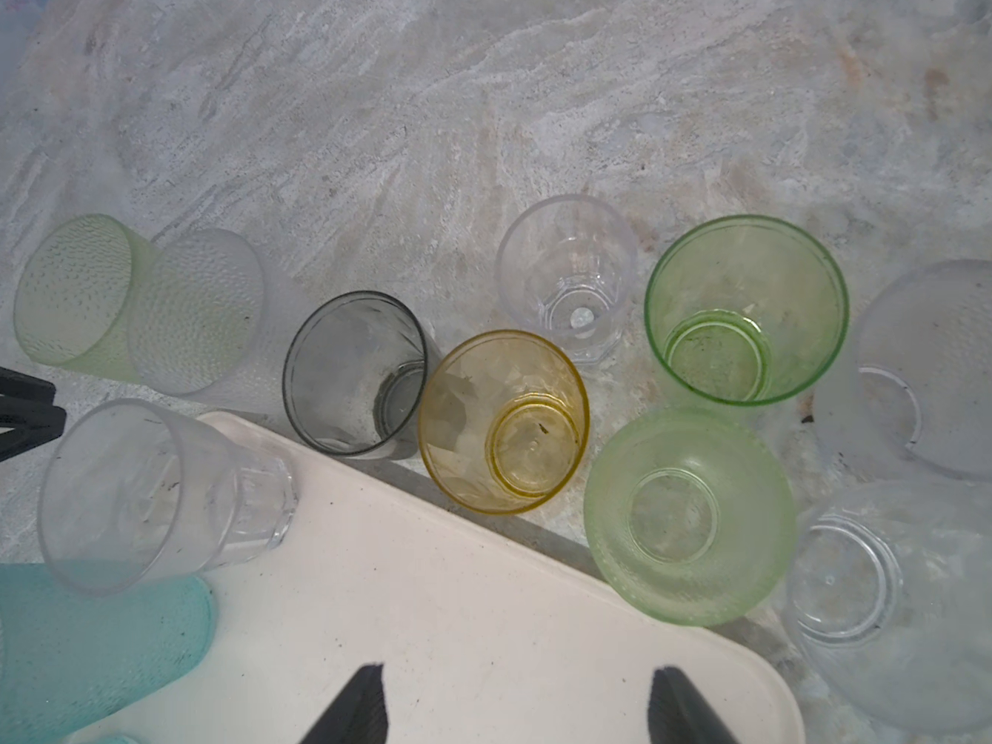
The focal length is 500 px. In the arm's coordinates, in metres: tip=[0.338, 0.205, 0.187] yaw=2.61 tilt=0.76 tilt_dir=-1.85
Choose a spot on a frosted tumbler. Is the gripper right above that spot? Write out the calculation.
Frosted tumbler: at (0, 662)
Where the gripper would land: (588, 604)
Gap right in the picture ~ -0.218 m
Gap up in the picture ~ -0.014 m
Picture right, in the arm's axes = (cos(yaw), sin(yaw)) = (cos(2.61), sin(2.61)) = (-0.862, 0.507)
Picture up, in the arm's axes = (-sin(yaw), cos(yaw)) = (-0.507, -0.862)
Move = gap right * picture right + gap up * picture up = -0.218 * (-0.862, 0.507) + (-0.014) * (-0.507, -0.862) = (0.195, -0.098) m
New position = tip + move = (0.338, 0.205) + (0.195, -0.098) = (0.533, 0.107) m
Distance to move = sqrt(0.195**2 + (-0.098)**2) = 0.218 m
Lined up (within 0.02 m)? 0.218 >= 0.02, so no
